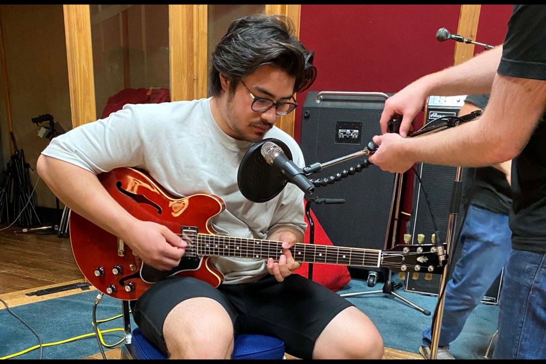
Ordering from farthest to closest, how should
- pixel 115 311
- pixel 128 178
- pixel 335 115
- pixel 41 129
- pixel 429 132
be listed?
pixel 41 129
pixel 335 115
pixel 115 311
pixel 128 178
pixel 429 132

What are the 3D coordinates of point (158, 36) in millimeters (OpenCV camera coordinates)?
(-900, -1152, 3104)

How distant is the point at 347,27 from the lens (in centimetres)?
326

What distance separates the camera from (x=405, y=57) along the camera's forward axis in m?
3.13

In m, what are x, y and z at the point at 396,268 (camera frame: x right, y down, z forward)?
(0.39, 0.27, 1.24)

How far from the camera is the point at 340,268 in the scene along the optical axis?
282cm

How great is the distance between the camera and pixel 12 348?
1.95 meters

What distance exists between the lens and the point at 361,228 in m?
2.94

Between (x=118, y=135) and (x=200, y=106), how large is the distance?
0.32m

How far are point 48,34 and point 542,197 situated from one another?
5147 millimetres

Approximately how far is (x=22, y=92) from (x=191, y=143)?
4.49 meters

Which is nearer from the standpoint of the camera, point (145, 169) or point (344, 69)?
point (145, 169)

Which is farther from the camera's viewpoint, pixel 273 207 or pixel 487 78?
pixel 273 207

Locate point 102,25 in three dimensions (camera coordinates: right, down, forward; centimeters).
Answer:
(-129, -118, 297)

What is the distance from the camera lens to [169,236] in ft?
4.31

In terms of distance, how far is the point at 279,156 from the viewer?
108 cm

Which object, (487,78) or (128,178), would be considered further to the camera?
(128,178)

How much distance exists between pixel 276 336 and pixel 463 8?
281cm

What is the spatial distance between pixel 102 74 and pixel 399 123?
2.60 meters

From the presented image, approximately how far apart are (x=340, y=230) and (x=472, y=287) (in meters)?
1.20

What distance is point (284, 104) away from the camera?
1.42 metres

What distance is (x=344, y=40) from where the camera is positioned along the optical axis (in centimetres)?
329

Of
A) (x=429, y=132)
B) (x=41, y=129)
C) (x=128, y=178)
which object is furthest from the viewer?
(x=41, y=129)
